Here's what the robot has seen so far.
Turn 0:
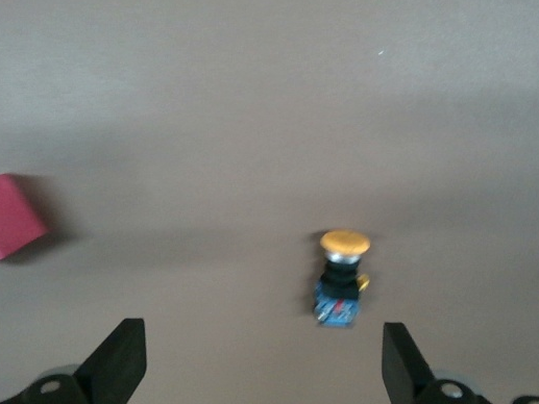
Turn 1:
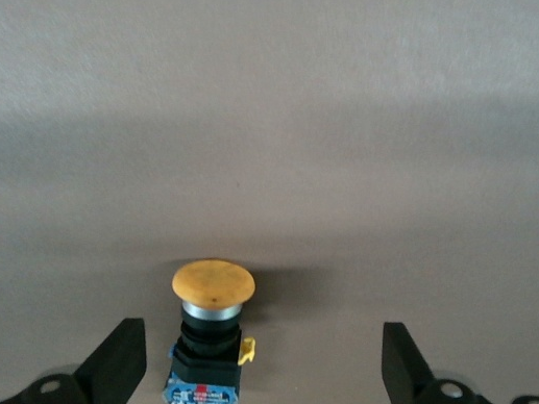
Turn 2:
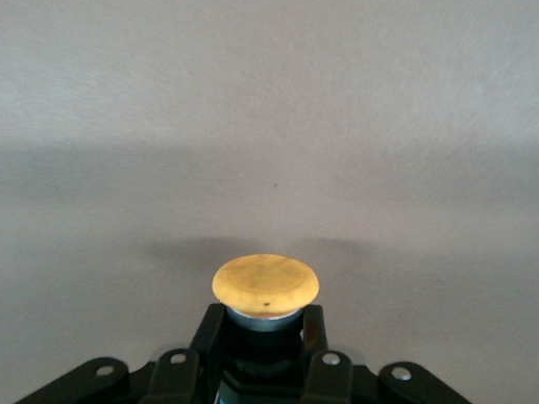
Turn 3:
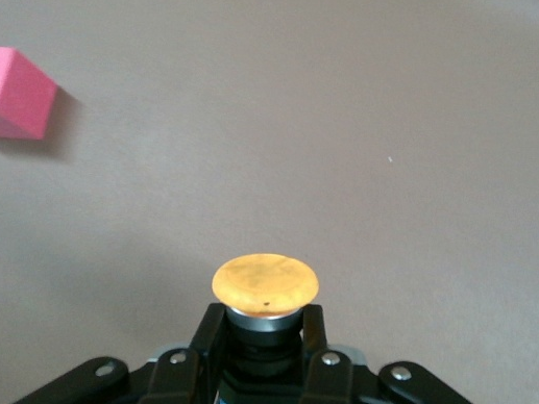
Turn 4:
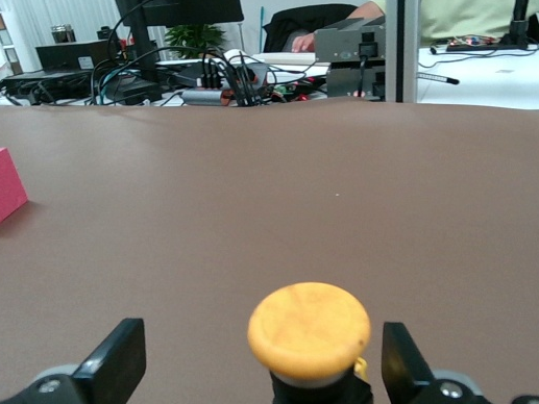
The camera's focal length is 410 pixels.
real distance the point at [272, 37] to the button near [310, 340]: 209.7 cm.
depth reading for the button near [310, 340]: 11.9 cm.
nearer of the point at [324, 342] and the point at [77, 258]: The point at [324, 342].
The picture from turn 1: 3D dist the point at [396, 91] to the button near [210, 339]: 14.8 cm.
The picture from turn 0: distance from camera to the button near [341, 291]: 33.2 cm.
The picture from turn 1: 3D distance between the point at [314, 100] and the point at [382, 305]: 11.5 cm.
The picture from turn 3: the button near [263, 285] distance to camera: 14.8 cm.
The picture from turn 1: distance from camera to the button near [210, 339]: 19.5 cm.
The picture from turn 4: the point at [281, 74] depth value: 98.3 cm.
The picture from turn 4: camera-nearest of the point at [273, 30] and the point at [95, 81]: The point at [95, 81].
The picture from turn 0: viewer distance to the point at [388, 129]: 32.7 cm.
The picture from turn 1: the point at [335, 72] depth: 18.9 cm.
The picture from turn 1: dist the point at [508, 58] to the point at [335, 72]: 8.5 cm.
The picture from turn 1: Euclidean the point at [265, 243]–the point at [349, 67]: 9.7 cm.
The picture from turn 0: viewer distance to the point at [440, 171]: 33.5 cm.
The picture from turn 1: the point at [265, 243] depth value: 21.1 cm.
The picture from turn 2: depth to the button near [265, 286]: 15.0 cm.
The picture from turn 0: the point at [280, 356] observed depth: 38.2 cm.
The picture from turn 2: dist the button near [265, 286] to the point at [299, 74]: 10.8 cm.
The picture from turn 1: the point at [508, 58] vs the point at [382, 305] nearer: The point at [508, 58].
